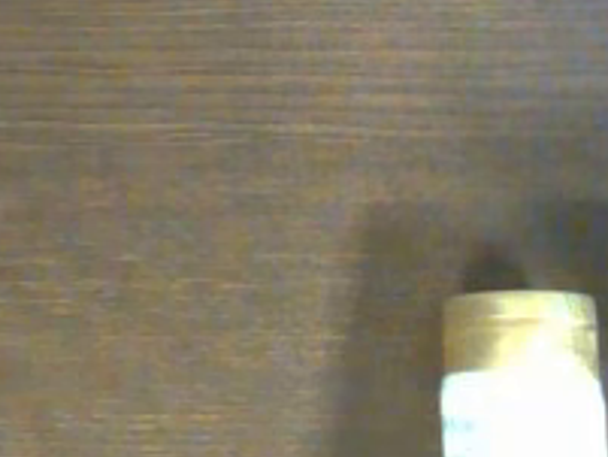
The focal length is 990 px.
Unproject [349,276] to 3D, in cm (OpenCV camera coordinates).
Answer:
(1.5, 1.8, 38.6)

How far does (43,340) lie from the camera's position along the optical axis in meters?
0.37

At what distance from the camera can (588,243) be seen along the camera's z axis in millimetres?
396

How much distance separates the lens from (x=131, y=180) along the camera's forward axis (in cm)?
38.4

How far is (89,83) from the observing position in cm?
38.9

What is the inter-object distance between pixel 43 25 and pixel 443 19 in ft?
0.53

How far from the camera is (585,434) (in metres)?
0.34

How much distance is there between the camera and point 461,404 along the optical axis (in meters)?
0.34

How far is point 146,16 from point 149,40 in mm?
11

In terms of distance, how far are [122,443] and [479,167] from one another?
17.1 centimetres

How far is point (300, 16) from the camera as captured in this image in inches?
15.82

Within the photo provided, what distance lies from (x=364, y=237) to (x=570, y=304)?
7.8cm

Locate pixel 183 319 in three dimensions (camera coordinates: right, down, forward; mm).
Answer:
(-47, 35, 377)

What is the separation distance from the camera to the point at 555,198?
398mm

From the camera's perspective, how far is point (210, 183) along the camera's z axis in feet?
1.27

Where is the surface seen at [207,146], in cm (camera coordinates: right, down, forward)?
(-3.9, -3.2, 38.9)

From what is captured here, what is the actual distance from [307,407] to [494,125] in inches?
5.11
